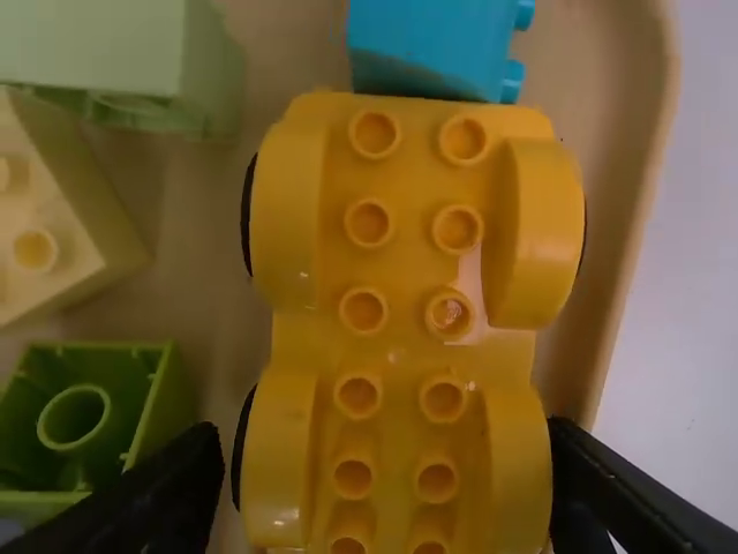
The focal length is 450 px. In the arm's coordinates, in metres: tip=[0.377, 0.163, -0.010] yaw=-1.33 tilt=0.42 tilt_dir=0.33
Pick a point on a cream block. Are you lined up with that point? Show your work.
Cream block: at (70, 221)
Going straight down, the gripper lands at: (381, 444)
Error right in the picture: about -0.058 m
Error up in the picture: about 0.047 m
Picture right, in the arm's axes = (cos(yaw), sin(yaw)) = (cos(-1.33), sin(-1.33)) = (0.238, -0.971)
Picture up, in the arm's axes = (-sin(yaw), cos(yaw)) = (0.971, 0.238)
Move = error right * picture right + error up * picture up = -0.058 * (0.238, -0.971) + 0.047 * (0.971, 0.238) = (0.032, 0.068) m
Target = tip + move = (0.377, 0.163) + (0.032, 0.068) = (0.409, 0.231) m
Distance to move = sqrt(0.032^2 + 0.068^2) = 0.075 m
Lined up (within 0.02 m)? 0.075 >= 0.02, so no
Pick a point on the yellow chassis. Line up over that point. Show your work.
Yellow chassis: at (404, 301)
Going straight down, the gripper lands at: (381, 444)
Error right in the picture: about 0.005 m
Error up in the picture: about 0.032 m
Picture right, in the arm's axes = (cos(yaw), sin(yaw)) = (cos(-1.33), sin(-1.33)) = (0.238, -0.971)
Picture up, in the arm's axes = (-sin(yaw), cos(yaw)) = (0.971, 0.238)
Move = error right * picture right + error up * picture up = 0.005 * (0.238, -0.971) + 0.032 * (0.971, 0.238) = (0.032, 0.003) m
Target = tip + move = (0.377, 0.163) + (0.032, 0.003) = (0.409, 0.166) m
Distance to move = sqrt(0.032^2 + 0.003^2) = 0.032 m
Lined up before moving (within 0.02 m)? 0.032 >= 0.02, so no
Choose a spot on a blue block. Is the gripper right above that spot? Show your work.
Blue block: at (426, 47)
Going straight down, the gripper lands at: (381, 444)
Error right in the picture: about 0.008 m
Error up in the picture: about 0.074 m
Picture right, in the arm's axes = (cos(yaw), sin(yaw)) = (cos(-1.33), sin(-1.33)) = (0.238, -0.971)
Picture up, in the arm's axes = (-sin(yaw), cos(yaw)) = (0.971, 0.238)
Move = error right * picture right + error up * picture up = 0.008 * (0.238, -0.971) + 0.074 * (0.971, 0.238) = (0.074, 0.010) m
Target = tip + move = (0.377, 0.163) + (0.074, 0.010) = (0.451, 0.173) m
Distance to move = sqrt(0.074^2 + 0.010^2) = 0.075 m
Lined up (within 0.02 m)? 0.075 >= 0.02, so no
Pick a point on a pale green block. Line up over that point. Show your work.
Pale green block: at (92, 47)
Going straight down, the gripper lands at: (381, 444)
Error right in the picture: about -0.046 m
Error up in the picture: about 0.073 m
Picture right, in the arm's axes = (cos(yaw), sin(yaw)) = (cos(-1.33), sin(-1.33)) = (0.238, -0.971)
Picture up, in the arm's axes = (-sin(yaw), cos(yaw)) = (0.971, 0.238)
Move = error right * picture right + error up * picture up = -0.046 * (0.238, -0.971) + 0.073 * (0.971, 0.238) = (0.060, 0.062) m
Target = tip + move = (0.377, 0.163) + (0.060, 0.062) = (0.437, 0.225) m
Distance to move = sqrt(0.060^2 + 0.062^2) = 0.086 m
Lined up before moving (within 0.02 m)? 0.086 >= 0.02, so no
